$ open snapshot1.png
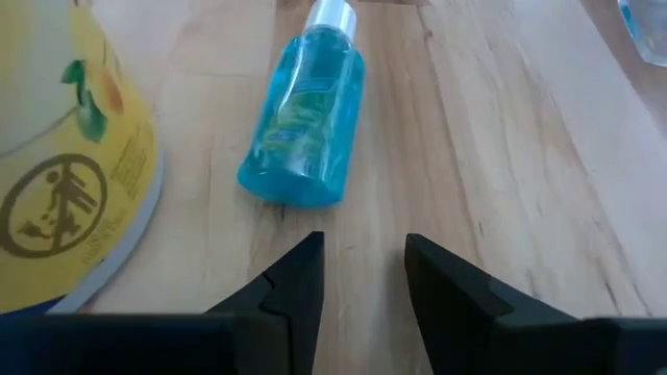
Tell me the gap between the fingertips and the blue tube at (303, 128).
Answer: 43 millimeters
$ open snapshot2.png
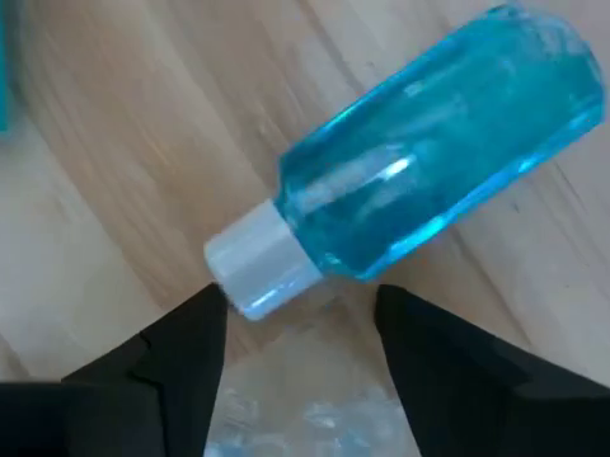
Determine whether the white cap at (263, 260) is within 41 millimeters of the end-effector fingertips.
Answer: yes
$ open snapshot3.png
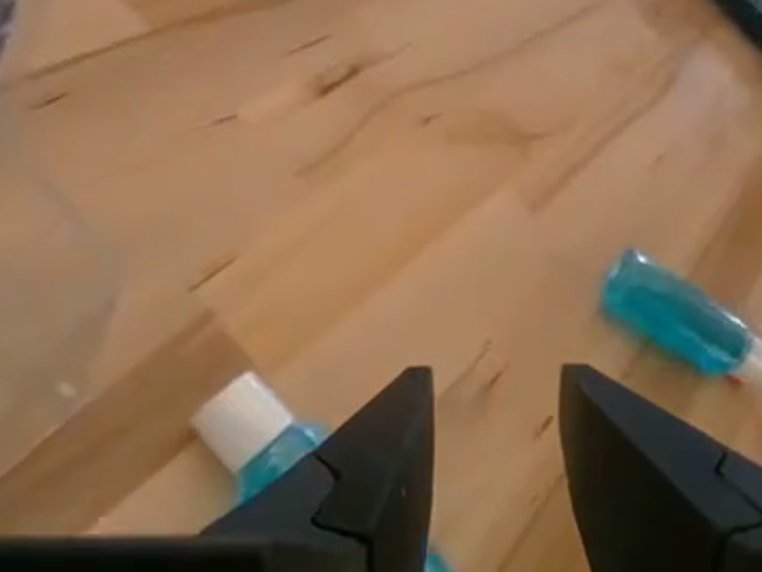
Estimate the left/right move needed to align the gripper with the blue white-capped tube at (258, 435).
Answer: left 64 millimeters
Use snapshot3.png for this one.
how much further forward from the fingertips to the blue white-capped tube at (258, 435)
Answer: 72 millimeters
